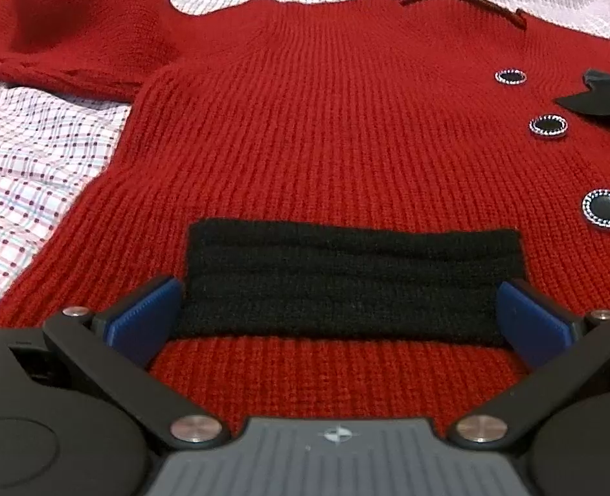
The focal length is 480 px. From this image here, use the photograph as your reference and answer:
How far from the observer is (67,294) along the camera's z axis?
0.14 metres

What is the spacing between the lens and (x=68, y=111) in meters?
0.24

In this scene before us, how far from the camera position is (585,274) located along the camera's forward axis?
155mm

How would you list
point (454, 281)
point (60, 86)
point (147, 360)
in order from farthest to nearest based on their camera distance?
point (60, 86), point (454, 281), point (147, 360)

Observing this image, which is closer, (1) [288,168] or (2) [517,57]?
(1) [288,168]

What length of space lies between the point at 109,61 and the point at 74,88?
28 mm

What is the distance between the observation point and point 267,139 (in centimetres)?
21.7

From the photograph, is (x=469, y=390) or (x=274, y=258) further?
(x=274, y=258)

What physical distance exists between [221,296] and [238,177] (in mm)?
63

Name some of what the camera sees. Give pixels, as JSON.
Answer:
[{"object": "black pocket band", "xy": [351, 284]}]

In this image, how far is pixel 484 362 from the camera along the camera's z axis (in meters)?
0.13

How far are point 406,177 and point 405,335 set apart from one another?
8.0cm

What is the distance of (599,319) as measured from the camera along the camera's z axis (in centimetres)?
9.2

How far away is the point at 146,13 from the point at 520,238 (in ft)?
0.85

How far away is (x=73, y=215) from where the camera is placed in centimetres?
16.1

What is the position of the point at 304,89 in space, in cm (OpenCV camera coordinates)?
(-0.1, -8.8, 25.9)

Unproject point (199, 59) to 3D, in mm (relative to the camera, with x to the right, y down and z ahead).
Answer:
(-66, -112, 275)

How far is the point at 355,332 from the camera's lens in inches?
5.56
